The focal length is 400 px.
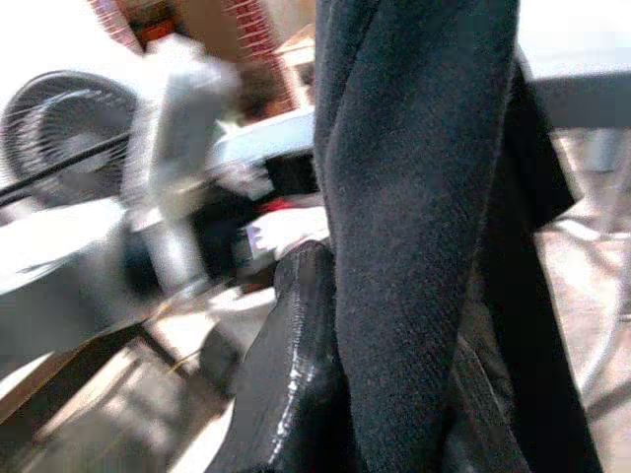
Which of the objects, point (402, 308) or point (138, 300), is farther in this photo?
point (138, 300)

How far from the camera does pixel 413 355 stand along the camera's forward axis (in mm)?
53

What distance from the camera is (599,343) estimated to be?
2.695 feet

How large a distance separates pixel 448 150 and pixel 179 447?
1.068 m

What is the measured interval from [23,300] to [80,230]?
0.034 m

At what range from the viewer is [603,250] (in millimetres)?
933

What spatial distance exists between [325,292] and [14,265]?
5.95 inches

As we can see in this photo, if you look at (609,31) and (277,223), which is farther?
(277,223)

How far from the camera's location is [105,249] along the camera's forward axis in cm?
16.1

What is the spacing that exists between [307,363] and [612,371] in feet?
3.000

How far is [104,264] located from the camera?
0.161 metres

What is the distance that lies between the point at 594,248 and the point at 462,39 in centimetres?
110.3

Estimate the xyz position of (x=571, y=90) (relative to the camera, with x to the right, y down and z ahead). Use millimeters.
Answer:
(182, -102, 280)

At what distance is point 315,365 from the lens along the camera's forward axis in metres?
0.057

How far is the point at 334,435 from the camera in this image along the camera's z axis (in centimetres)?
5.6

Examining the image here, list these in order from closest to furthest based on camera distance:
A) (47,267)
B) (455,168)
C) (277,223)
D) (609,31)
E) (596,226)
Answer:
(455,168)
(47,267)
(609,31)
(277,223)
(596,226)

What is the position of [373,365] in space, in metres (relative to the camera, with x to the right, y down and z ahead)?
(0.008, 0.018, 0.054)

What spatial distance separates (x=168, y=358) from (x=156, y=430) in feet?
0.884

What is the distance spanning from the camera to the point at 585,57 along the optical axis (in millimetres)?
282

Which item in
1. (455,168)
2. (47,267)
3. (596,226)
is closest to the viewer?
(455,168)

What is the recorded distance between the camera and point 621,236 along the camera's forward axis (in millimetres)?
833

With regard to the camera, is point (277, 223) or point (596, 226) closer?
point (277, 223)

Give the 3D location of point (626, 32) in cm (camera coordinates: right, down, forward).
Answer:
(22.9, -14.9, 29.1)
